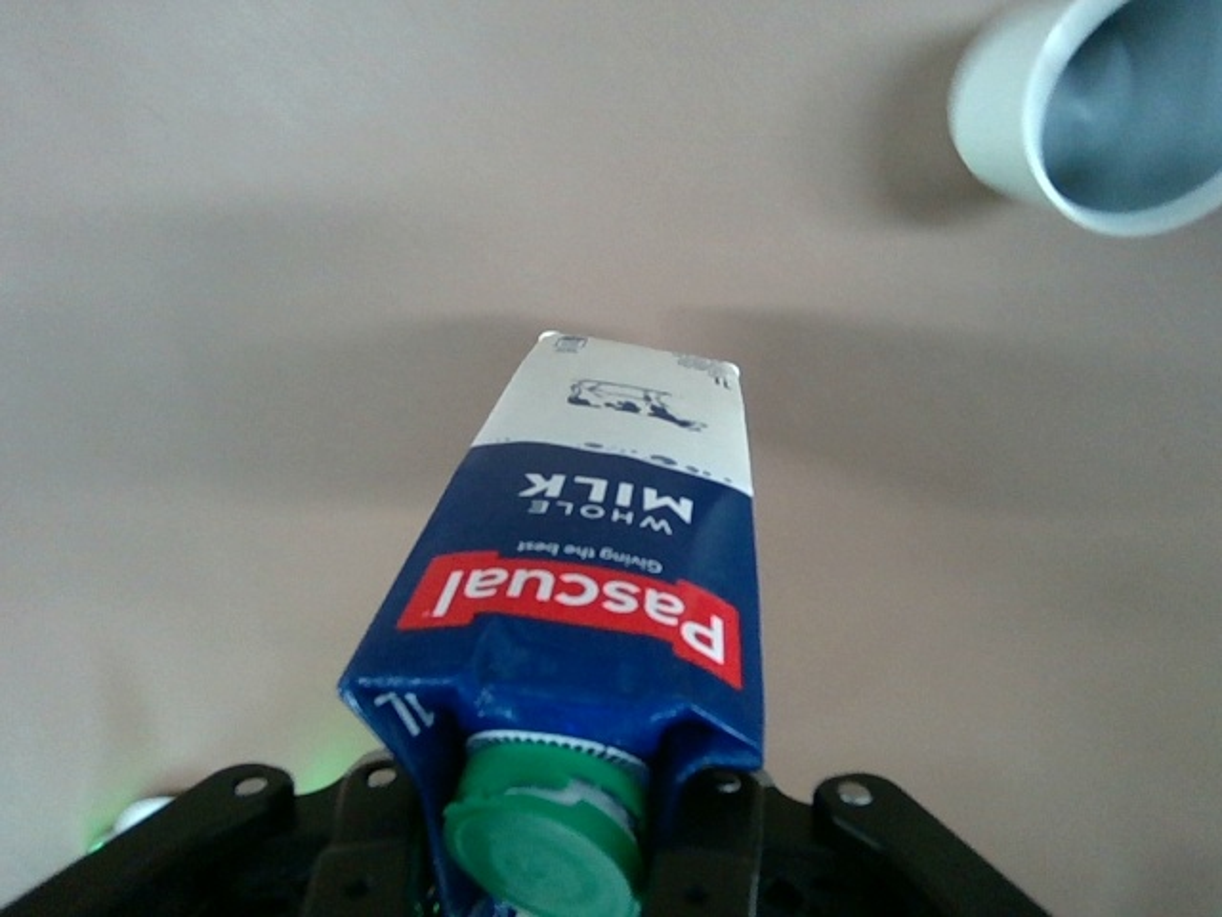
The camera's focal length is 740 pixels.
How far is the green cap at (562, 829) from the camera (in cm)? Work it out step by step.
True size ≈ 2.7 cm
Opposite edges: (445, 826), (636, 832)
Size in the image = √((636 - 445)² + (832 - 826)²) = 191 px
Depth = focal length · true size / size in the image = 740 · 2.7 / 191 = 10.5 cm
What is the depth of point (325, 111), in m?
0.35
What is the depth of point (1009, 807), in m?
0.52
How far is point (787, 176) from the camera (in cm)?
34.8
